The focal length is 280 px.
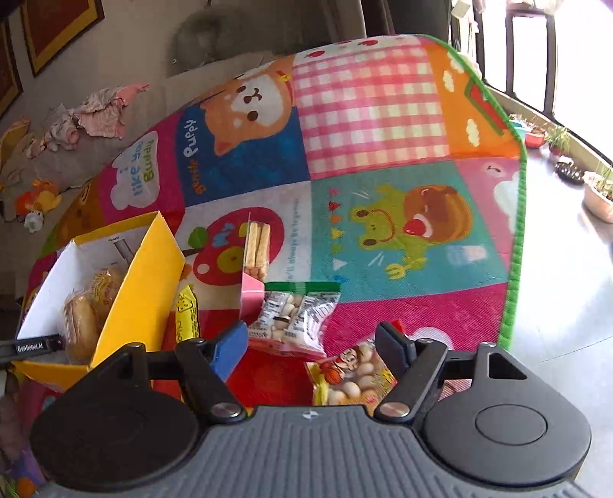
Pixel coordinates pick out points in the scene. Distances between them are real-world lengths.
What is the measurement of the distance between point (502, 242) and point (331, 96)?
27.9 centimetres

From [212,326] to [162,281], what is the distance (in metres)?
0.074

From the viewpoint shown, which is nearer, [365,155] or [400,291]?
[400,291]

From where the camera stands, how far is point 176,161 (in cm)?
39.2

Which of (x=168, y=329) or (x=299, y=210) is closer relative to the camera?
(x=168, y=329)

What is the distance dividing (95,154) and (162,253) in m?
1.221

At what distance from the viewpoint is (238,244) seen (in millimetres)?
334

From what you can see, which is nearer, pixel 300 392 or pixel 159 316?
pixel 300 392

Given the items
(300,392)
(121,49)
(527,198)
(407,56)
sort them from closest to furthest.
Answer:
(300,392) → (527,198) → (407,56) → (121,49)

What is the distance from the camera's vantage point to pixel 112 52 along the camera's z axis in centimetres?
85.6

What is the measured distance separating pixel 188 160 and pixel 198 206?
0.074 meters

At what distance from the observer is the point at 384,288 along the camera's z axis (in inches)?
9.89

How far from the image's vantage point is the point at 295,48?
785 mm

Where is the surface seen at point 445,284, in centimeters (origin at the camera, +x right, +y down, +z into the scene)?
(12.2, 2.3, 24.1)

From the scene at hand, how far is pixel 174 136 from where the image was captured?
38.9 cm

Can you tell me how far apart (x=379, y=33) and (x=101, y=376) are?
0.780m

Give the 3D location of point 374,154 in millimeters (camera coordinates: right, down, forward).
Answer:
(83, -137, 357)

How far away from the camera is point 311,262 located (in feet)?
0.954

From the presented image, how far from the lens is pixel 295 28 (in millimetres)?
872

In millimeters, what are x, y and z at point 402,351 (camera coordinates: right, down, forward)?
(33, 34, 96)

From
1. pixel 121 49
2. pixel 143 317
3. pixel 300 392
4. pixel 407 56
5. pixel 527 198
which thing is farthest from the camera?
pixel 121 49

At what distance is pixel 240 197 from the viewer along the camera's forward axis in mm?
391

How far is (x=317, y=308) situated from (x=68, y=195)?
1.510m
